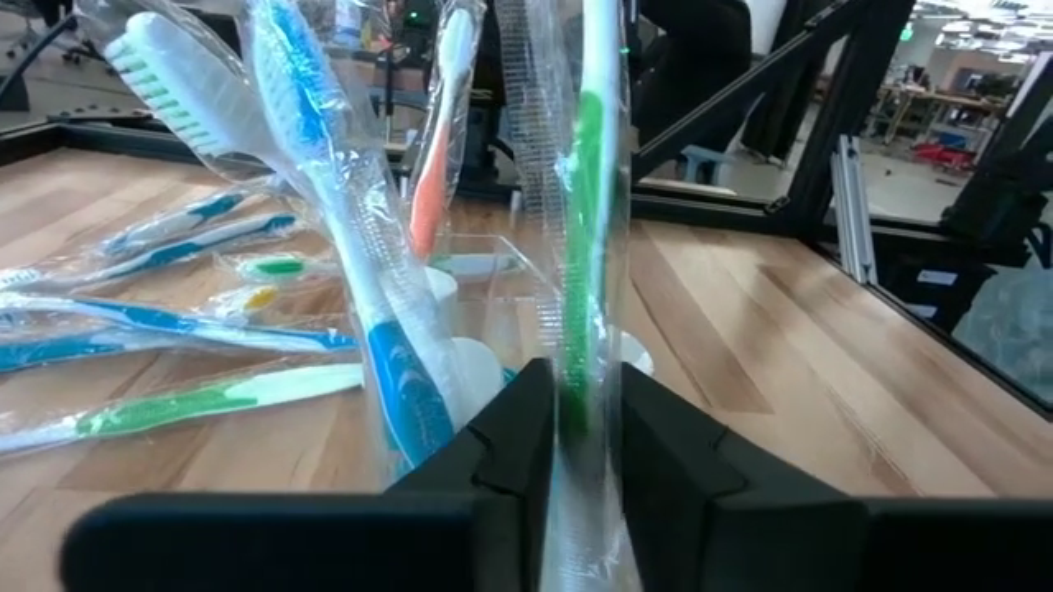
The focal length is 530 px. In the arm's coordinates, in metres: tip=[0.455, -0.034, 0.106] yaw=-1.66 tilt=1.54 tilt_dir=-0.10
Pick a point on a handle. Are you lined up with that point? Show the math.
Handle: pixel (579, 356)
Spot straight below the gripper: (579, 392)
Offset right in the picture ≈ -0.003 m
Offset up in the picture ≈ -0.010 m (measured in the arm's xy plane; from this camera angle, the point appears above the landing spot)
Picture right, in the arm's axes = (cos(yaw), sin(yaw)) = (cos(-1.66), sin(-1.66)) = (-0.089, -0.996)
Picture up, in the arm's axes = (-sin(yaw), cos(yaw)) = (0.996, -0.089)
Move = offset right × picture right + offset up × picture up = -0.003 × (-0.089, -0.996) + (-0.010) × (0.996, -0.089) = (-0.010, 0.004) m
New position = tip + move = (0.455, -0.034) + (-0.010, 0.004) = (0.445, -0.030) m
Length of the move = √((-0.010)² + 0.004²) = 0.011 m
Lined up (within 0.02 m)? 0.011 < 0.02, so yes
